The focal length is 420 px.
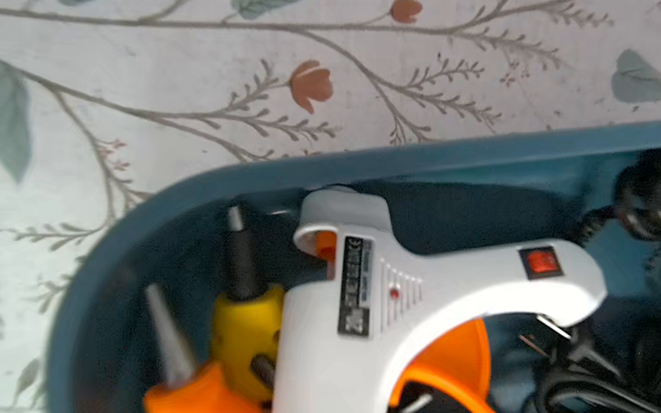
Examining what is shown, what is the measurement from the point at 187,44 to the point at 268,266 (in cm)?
7.3

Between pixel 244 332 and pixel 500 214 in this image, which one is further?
pixel 500 214

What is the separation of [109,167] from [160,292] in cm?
5.5

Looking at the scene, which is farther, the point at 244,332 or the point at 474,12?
the point at 474,12

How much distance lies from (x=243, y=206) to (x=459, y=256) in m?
0.066

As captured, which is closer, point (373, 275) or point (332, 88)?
point (373, 275)

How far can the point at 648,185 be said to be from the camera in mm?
126

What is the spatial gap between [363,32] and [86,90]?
0.092 m

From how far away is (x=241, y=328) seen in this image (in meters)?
0.121

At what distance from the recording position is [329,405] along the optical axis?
0.341ft

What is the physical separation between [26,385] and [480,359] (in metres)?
0.160

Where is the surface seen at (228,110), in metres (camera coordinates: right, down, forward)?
(-0.033, -0.030, 0.150)

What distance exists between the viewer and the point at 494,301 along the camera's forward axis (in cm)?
12.4

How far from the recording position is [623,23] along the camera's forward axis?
0.145 m

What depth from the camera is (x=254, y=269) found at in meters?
0.124

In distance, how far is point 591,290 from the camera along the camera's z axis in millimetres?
127

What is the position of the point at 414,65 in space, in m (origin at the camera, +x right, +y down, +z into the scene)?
(0.030, -0.046, 0.148)

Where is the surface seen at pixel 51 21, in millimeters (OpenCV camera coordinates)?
(-85, -54, 148)

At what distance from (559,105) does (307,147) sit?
9.5cm

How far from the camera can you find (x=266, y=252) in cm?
14.9

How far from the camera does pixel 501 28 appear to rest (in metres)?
0.146
